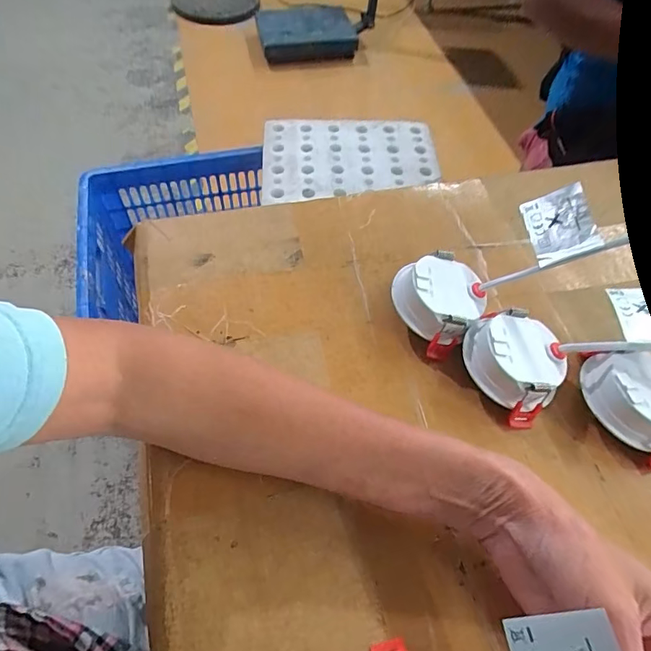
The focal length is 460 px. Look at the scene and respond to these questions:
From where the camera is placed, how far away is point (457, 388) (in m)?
0.329

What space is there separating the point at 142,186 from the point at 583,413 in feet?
3.329

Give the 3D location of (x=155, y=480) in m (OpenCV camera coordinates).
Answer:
(-0.103, 0.094, 0.281)

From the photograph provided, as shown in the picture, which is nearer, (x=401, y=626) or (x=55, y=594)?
(x=401, y=626)

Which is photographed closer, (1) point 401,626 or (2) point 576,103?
(1) point 401,626

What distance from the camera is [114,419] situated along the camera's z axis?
9.22 inches

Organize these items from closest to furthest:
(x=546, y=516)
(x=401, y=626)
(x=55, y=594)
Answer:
(x=546, y=516) → (x=401, y=626) → (x=55, y=594)

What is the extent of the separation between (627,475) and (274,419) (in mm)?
238

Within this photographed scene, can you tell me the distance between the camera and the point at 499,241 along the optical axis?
0.402 metres

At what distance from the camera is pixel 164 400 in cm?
23.8

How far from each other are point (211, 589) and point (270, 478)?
0.066 meters

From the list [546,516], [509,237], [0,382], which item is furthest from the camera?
[509,237]

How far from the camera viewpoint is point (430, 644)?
24.5 centimetres

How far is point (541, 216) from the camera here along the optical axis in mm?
329

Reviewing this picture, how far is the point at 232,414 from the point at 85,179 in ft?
3.131

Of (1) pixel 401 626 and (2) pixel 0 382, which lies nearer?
(2) pixel 0 382

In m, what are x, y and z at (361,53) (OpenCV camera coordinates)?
(0.162, -1.208, 2.053)

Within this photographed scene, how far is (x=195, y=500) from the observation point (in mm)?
276

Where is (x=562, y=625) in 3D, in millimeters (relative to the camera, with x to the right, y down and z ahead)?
(91, 115, 178)

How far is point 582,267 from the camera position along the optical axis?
1.288 ft

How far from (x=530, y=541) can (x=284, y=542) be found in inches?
5.21

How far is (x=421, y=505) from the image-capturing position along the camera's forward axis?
0.816ft

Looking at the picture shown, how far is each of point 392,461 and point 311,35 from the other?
2072 millimetres
